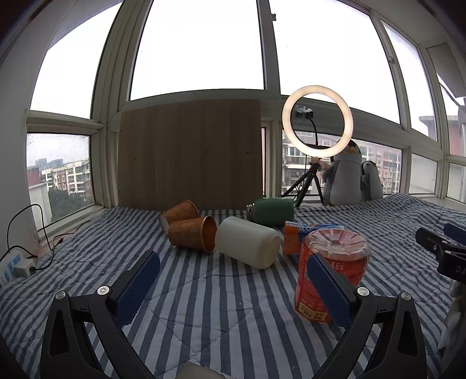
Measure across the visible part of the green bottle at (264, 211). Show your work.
Physical size ≈ 12.5 cm
Edges: (246, 211), (294, 211)
Apparent size = 294 − 246 = 48 px
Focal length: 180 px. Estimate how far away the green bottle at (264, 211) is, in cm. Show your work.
Depth = focal length × physical size / apparent size = 180 × 12.5 / 48 = 46.9 cm
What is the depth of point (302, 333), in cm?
14.9
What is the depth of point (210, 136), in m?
0.591
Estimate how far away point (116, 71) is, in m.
0.532
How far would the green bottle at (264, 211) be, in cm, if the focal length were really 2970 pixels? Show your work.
Depth = focal length × physical size / apparent size = 2970 × 12.5 / 48 = 773.4 cm
